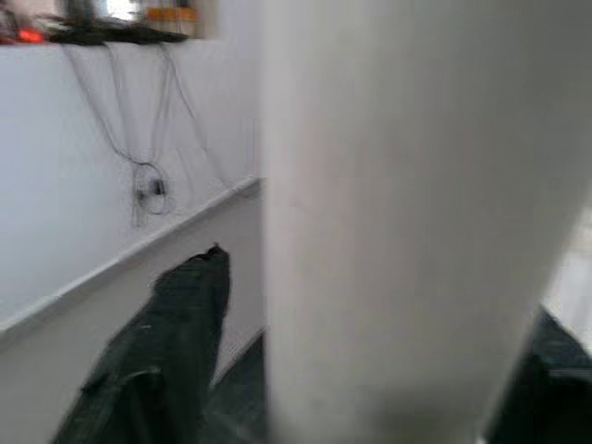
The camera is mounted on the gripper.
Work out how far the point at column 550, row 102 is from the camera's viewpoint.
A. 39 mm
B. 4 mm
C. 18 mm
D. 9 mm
A
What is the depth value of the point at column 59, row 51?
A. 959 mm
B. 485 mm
A
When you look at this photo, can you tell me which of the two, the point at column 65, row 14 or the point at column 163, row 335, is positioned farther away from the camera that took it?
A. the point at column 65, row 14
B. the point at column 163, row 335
A
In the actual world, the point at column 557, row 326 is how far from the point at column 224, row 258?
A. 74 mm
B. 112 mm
A
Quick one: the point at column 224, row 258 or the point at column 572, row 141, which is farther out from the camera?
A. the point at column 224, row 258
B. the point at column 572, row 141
A
